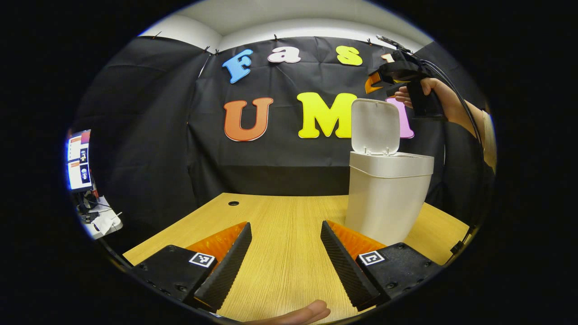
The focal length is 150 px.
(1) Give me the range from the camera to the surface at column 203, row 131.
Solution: 70.6 cm
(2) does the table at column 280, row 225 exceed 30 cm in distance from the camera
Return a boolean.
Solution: true
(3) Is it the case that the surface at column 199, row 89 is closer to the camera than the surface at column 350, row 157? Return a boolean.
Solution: false
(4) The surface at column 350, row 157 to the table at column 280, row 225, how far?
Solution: 31.8 cm
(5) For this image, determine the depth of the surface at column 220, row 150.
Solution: 73.0 cm
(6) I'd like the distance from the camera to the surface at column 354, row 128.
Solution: 37.8 cm
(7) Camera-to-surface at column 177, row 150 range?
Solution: 63.5 cm
